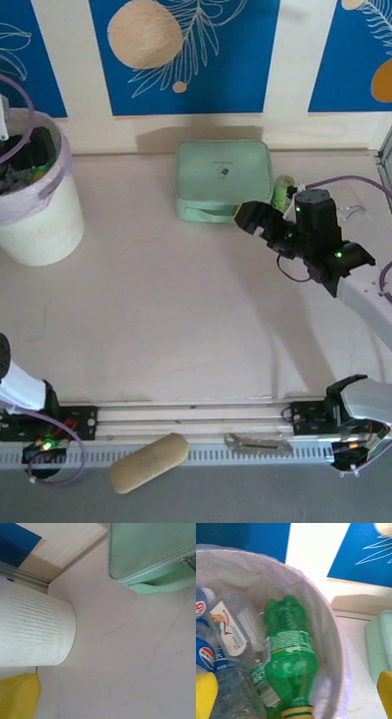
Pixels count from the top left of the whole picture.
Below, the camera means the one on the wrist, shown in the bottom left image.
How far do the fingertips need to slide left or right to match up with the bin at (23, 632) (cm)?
left 23.9
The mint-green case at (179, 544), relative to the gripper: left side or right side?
right
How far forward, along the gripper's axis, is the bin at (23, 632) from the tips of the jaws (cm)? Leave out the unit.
30.9
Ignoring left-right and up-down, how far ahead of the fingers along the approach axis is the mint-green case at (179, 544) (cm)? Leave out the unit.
19.6
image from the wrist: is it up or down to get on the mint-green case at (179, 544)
up
